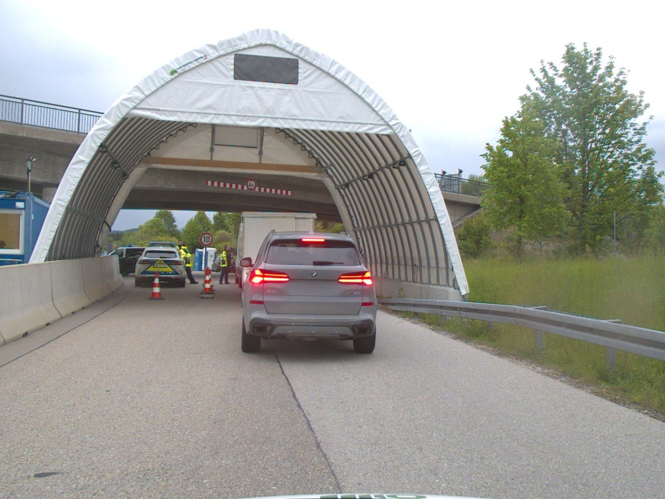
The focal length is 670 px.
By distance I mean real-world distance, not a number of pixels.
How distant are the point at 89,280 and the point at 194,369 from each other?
1083cm

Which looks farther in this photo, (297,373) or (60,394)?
(297,373)

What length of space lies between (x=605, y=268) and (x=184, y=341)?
31.9 ft

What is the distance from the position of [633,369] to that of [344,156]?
15.9 metres

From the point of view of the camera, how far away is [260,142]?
2665 cm

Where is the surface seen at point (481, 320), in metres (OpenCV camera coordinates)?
(2.84, 1.29, 12.81)

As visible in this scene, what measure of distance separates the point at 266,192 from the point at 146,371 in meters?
32.8

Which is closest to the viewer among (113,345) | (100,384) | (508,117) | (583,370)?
(100,384)

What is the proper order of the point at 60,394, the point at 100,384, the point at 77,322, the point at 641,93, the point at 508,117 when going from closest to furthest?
the point at 60,394 < the point at 100,384 < the point at 77,322 < the point at 508,117 < the point at 641,93

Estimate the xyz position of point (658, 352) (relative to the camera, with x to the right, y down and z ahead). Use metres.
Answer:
(3.55, 1.07, 7.29)

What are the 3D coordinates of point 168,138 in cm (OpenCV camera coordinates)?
(-631, -407, 2580)

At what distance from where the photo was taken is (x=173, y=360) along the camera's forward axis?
9093 millimetres

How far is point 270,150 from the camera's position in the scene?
2673 cm

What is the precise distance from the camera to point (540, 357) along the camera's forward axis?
1011 centimetres

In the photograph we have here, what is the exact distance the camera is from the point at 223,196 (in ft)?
146

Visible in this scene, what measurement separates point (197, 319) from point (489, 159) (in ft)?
58.5

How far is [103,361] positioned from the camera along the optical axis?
8.85m

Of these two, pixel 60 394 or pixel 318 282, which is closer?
pixel 60 394

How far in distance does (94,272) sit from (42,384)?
1216 centimetres

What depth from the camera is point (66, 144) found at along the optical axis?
3141 centimetres

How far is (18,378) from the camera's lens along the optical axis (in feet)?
25.5

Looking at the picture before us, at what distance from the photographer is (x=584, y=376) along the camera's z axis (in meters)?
8.48

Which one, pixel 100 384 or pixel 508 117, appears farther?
pixel 508 117
